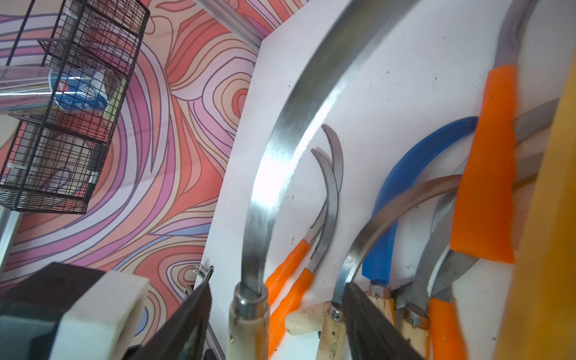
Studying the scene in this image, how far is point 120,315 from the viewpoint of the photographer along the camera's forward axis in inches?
3.41

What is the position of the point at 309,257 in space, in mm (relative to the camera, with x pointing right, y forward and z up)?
(42, 277, -100)

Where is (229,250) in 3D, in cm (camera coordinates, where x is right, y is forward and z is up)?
(-11.2, 45.2, -14.8)

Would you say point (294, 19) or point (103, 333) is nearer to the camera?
point (103, 333)

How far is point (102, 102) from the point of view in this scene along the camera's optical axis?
33.6 centimetres

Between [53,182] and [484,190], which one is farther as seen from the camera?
[53,182]

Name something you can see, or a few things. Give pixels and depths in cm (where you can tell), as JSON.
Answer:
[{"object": "blue-bladed sickle", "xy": [405, 174], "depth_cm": 20.0}, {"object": "shiny metal ring", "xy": [249, 302]}]

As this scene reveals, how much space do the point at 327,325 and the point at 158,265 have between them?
0.501 metres

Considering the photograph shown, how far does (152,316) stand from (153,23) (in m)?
0.694

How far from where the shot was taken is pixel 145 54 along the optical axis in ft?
1.578

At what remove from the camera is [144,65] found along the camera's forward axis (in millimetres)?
482

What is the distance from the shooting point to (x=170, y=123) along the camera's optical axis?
1.715ft

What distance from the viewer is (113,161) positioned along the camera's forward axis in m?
0.461

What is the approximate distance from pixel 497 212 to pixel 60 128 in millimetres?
564

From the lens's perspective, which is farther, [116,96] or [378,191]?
[116,96]

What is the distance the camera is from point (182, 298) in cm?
57.1

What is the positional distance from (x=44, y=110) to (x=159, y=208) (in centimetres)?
27.2

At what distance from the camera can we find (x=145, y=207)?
0.506 meters
